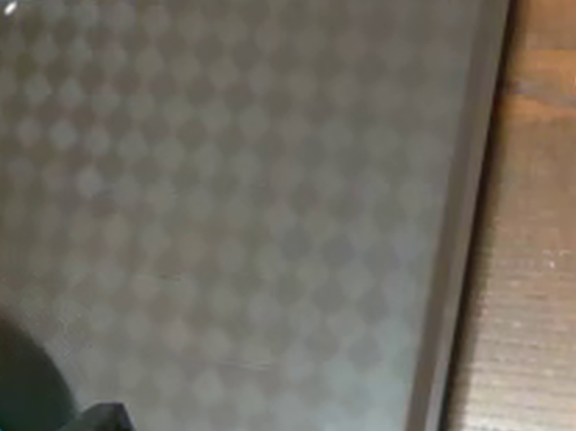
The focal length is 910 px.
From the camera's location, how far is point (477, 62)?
32.7 cm

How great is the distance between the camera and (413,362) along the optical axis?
1.102ft

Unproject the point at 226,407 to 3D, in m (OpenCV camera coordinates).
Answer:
(-0.022, 0.074, 0.368)

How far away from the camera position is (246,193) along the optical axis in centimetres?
36.7

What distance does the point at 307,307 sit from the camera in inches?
13.95

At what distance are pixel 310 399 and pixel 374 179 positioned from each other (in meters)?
0.087

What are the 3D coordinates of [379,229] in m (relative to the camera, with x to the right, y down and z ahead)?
(0.036, 0.005, 0.343)

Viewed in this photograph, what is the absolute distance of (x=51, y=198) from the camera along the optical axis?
40.6 centimetres

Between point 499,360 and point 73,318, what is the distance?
0.180m

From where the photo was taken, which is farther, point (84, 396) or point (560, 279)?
point (84, 396)

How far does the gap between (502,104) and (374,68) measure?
0.172 feet

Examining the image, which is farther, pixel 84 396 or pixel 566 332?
pixel 84 396

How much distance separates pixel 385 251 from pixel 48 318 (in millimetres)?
152

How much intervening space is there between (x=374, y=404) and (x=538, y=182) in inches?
4.05

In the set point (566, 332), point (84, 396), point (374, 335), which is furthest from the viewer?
point (84, 396)

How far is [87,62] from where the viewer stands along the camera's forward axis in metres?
0.400

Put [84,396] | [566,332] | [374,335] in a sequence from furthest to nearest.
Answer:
1. [84,396]
2. [374,335]
3. [566,332]

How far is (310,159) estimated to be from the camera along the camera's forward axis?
0.355 m

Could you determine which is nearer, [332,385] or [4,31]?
[332,385]

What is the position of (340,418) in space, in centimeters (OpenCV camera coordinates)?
(2.1, 7.6, 34.7)

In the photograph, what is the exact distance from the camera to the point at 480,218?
12.94 inches

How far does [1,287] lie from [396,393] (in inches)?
7.17

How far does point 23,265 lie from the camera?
411 millimetres
